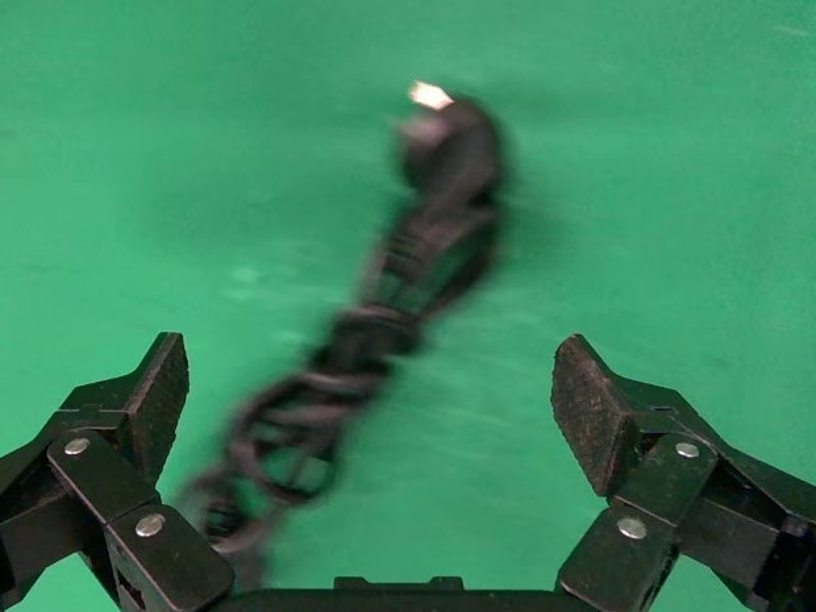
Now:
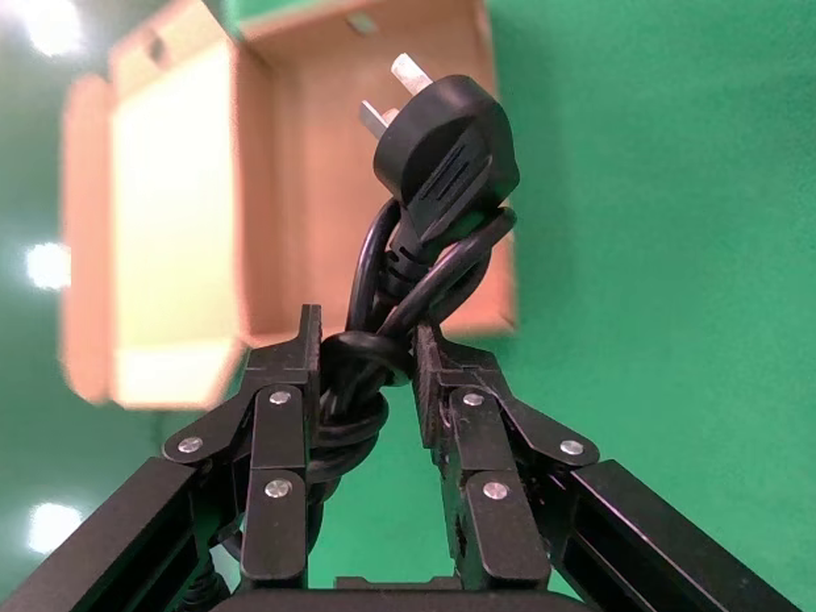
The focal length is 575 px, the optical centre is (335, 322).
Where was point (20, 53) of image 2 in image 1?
out of view
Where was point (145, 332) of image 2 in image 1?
out of view
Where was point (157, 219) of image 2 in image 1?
out of view
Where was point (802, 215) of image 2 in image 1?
out of view
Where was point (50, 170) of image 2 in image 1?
out of view
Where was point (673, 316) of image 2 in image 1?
out of view
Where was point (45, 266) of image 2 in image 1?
out of view
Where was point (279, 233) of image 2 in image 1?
out of view
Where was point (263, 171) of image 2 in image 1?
out of view
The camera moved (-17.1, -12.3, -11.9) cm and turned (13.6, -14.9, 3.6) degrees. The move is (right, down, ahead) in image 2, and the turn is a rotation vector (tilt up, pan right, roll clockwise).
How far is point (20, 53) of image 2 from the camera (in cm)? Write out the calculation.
Match in image 1: out of view, so can't triangulate
Depth ≈ 60.2 cm
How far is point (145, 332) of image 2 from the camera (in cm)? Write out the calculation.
Match in image 1: out of view, so can't triangulate
Depth ≈ 49.7 cm
